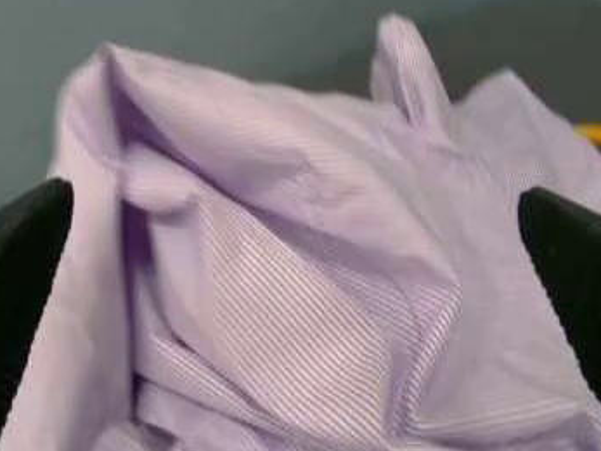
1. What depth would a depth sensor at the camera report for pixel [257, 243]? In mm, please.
252
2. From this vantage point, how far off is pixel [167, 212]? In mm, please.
253
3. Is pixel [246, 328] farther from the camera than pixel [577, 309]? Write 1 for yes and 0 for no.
1
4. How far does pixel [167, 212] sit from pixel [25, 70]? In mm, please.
266
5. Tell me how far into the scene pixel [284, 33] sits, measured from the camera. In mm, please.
538
